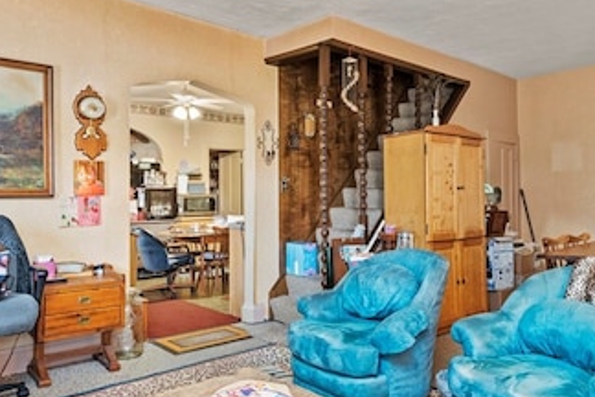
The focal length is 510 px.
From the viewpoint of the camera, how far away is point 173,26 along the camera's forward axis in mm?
4644

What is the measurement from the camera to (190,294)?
272 inches

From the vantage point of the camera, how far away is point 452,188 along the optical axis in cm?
445

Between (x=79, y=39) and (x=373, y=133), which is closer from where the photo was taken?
(x=79, y=39)

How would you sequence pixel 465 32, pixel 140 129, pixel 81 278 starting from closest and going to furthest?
pixel 81 278
pixel 465 32
pixel 140 129

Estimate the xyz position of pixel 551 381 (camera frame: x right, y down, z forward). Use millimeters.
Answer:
(1046, 751, 1986)

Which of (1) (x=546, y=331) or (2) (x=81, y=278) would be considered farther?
(2) (x=81, y=278)

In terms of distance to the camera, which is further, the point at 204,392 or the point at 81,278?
the point at 81,278

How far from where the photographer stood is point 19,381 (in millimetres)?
3631

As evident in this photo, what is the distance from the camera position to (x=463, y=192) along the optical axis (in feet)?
15.0

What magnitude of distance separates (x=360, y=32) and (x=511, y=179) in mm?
3400

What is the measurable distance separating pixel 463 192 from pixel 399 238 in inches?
31.7

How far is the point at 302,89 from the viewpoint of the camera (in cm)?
557

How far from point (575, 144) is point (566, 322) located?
5017 millimetres

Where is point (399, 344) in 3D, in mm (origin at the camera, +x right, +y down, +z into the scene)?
(521, 739, 2516)

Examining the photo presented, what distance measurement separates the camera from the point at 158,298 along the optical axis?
22.0 ft

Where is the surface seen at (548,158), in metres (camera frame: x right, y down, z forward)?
(3.44, -0.53, 6.73)

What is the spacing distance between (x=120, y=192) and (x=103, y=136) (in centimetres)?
45

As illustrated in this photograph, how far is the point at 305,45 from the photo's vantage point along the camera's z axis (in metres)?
4.82

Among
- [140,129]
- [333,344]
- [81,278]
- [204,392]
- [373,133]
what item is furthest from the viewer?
[140,129]

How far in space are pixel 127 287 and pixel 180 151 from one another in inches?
218

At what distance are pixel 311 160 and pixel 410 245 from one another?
1759mm

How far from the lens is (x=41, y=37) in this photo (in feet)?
13.0
